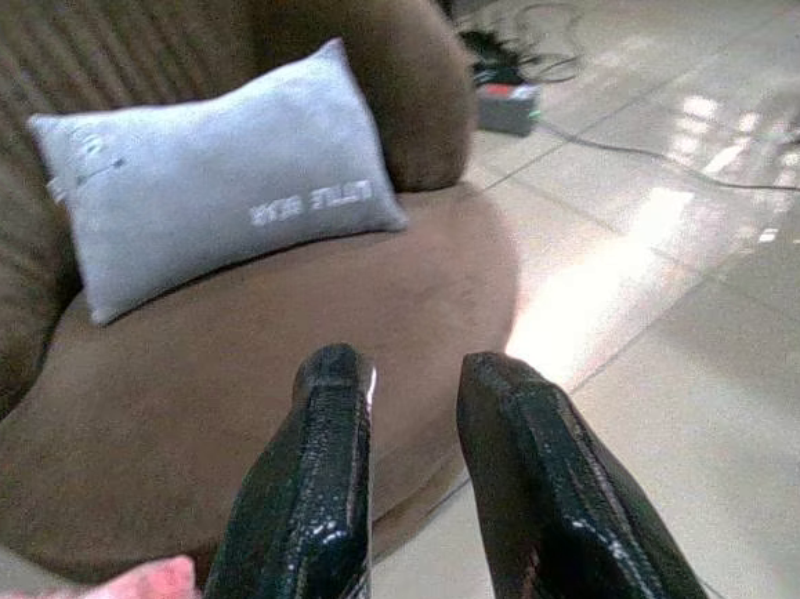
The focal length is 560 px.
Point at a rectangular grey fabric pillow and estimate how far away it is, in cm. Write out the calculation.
Pixel: (216, 173)
Endpoints: (69, 220), (373, 123)
Span in pixels = √((373 - 69)² + (220 - 123)²) = 319 px
Actual span ≈ 37.6 cm
Depth = focal length · actual span / span in pixels = 560 · 37.6 / 319 = 66.0 cm
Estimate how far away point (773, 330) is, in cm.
96.8
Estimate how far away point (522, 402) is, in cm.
7.4
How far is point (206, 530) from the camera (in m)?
0.505
